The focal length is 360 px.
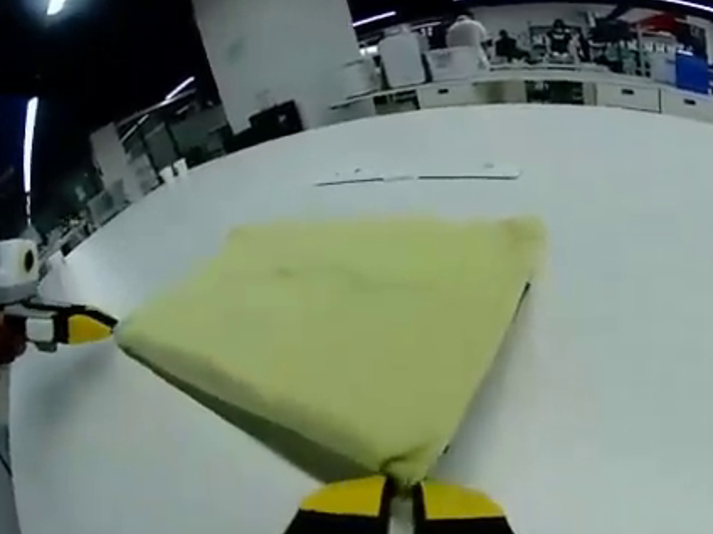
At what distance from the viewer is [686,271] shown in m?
0.16

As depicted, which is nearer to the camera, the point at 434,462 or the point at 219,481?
the point at 434,462

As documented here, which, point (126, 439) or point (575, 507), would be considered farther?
point (126, 439)

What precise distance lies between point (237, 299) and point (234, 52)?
3.13m

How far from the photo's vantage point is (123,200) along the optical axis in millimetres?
4182

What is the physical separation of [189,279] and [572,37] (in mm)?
5884

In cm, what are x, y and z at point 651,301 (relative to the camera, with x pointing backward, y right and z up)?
(-15.6, 17.4, -1.4)

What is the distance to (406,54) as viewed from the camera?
81.91 inches

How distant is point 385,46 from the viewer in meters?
2.10

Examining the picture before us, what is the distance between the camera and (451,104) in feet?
6.78

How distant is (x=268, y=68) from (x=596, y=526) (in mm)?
3133

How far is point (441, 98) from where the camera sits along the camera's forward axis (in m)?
2.08

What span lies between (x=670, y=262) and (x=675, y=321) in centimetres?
6.7

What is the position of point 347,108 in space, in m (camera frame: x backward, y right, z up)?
(-2.818, -0.106, 1.364)

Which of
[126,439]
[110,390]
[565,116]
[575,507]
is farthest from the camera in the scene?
[565,116]

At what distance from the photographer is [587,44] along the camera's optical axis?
141.67 inches

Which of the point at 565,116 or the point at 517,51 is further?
the point at 517,51

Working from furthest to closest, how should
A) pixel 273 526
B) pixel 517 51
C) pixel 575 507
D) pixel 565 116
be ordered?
pixel 517 51 > pixel 565 116 > pixel 273 526 > pixel 575 507

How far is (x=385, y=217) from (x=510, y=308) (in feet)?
0.62

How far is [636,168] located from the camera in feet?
1.05

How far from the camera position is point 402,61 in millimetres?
2121

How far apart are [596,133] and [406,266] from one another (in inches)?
19.29

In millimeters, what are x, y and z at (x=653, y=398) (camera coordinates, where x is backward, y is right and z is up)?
(-109, 133, -55)
